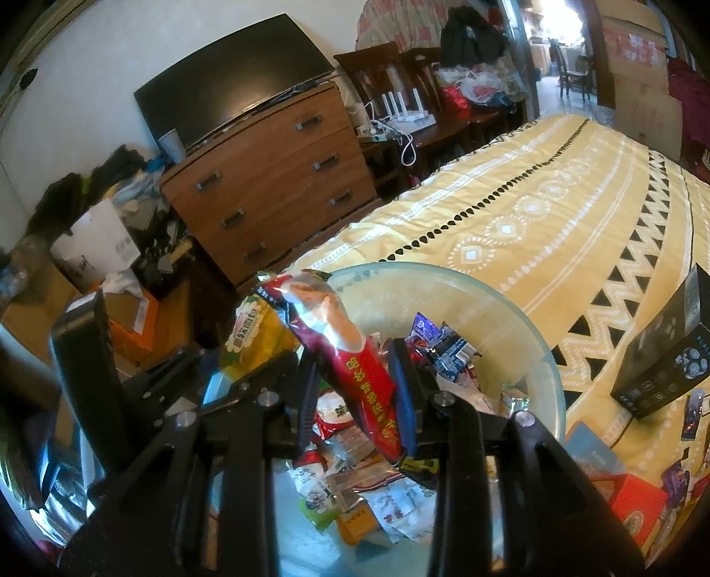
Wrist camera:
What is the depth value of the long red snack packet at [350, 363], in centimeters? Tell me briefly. Around 9.5 centimetres.
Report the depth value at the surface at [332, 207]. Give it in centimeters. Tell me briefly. 115.4 centimetres, roughly.
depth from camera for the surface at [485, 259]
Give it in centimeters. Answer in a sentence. That's 41.8 centimetres.
